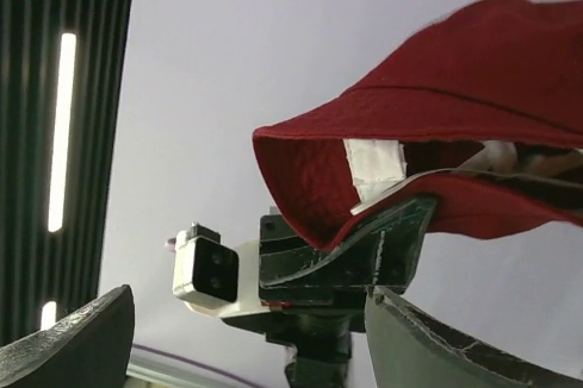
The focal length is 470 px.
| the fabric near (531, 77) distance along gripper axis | 97 mm |
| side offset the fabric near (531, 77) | Right 119 mm |
